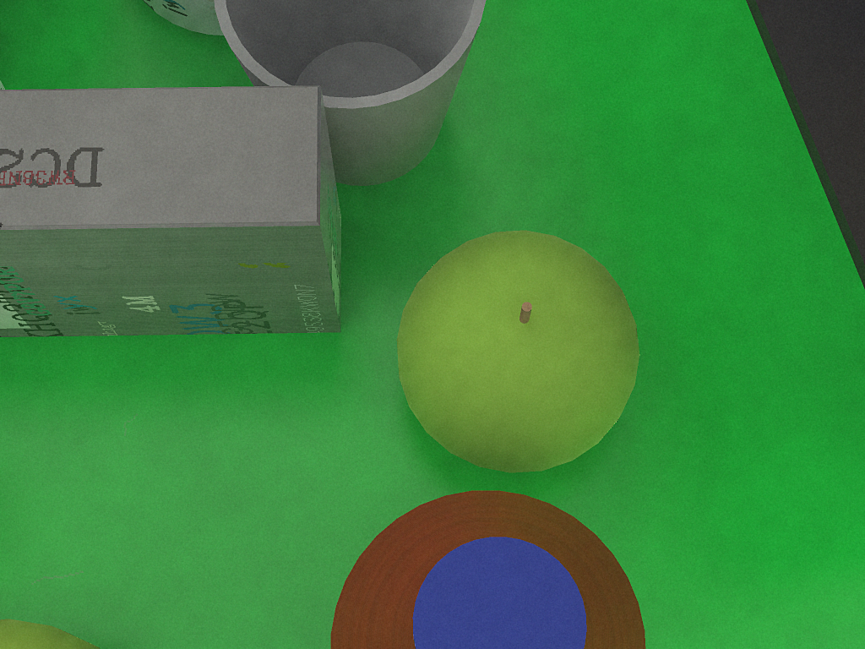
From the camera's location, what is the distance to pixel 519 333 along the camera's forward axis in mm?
371

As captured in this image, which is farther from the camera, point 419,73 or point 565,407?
point 419,73

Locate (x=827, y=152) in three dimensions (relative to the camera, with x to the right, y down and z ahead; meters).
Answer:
(0.119, -0.052, 0.444)

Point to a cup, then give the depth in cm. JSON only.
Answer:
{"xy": [360, 67], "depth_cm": 45.6}

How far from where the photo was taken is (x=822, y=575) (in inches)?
16.33

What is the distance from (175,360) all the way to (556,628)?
0.683 feet

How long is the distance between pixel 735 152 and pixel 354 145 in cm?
12.4

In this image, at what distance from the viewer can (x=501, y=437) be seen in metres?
0.38

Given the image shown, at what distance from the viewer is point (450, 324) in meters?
0.38

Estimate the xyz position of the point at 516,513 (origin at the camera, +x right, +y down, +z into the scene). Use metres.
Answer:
(0.017, 0.038, 0.298)

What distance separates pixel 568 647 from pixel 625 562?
0.17 metres

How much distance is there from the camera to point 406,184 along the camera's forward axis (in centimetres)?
44.9

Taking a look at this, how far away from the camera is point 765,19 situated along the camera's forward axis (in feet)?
1.50

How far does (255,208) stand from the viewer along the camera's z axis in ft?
1.15

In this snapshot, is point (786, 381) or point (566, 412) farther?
point (786, 381)

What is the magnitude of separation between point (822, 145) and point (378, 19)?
0.460 feet

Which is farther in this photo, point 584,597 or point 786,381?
point 786,381

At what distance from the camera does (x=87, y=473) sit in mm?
422
